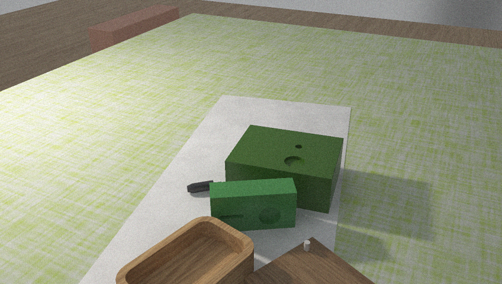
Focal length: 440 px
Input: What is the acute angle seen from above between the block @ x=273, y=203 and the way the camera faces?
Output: 84°.
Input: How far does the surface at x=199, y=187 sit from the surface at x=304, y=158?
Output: 0.133m.
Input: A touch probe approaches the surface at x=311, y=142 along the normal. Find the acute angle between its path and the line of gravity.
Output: 0°.
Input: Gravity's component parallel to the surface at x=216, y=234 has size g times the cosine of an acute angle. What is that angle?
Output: 0°.
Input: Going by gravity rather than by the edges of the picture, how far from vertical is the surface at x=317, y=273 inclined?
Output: 90°.
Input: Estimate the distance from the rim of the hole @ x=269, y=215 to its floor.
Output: 0.006m.
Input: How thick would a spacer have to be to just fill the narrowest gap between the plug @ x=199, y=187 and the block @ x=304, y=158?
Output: 0.009m.
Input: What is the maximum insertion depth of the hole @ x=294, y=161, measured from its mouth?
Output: 0.004m.
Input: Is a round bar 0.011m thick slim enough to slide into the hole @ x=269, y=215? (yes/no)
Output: Yes.
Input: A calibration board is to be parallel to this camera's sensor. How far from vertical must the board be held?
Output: 30°.
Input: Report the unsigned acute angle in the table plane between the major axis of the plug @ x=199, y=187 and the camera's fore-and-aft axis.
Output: 74°.
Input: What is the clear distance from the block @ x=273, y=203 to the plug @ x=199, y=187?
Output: 0.047m.
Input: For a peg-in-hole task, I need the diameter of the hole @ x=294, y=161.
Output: 0.024m.
